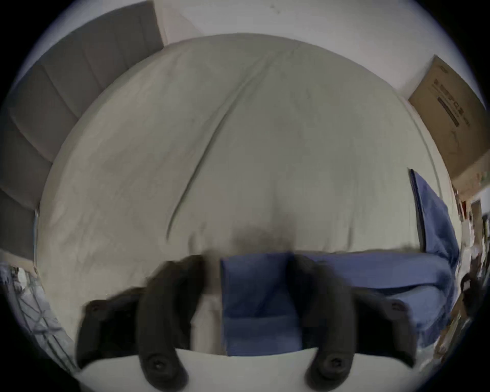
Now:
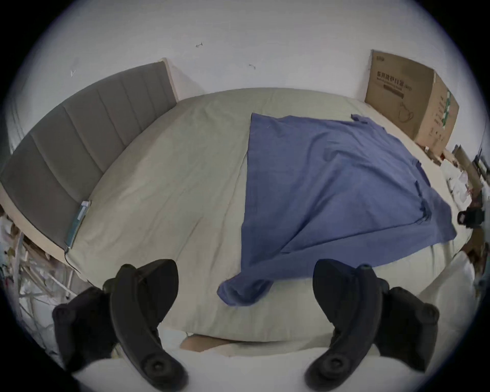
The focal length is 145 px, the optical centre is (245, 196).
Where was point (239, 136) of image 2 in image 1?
[190, 121]
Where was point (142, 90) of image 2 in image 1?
out of view
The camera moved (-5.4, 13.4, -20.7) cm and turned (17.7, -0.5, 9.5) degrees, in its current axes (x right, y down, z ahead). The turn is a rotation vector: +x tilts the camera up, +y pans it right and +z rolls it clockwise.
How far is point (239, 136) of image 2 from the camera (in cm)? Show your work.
Match in image 1: (190, 121)
Lens distortion: too large to triangulate
Depth by eye ≈ 36.8 cm
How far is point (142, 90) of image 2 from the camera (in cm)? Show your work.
Match in image 1: out of view, so can't triangulate
Depth by eye ≈ 49.7 cm
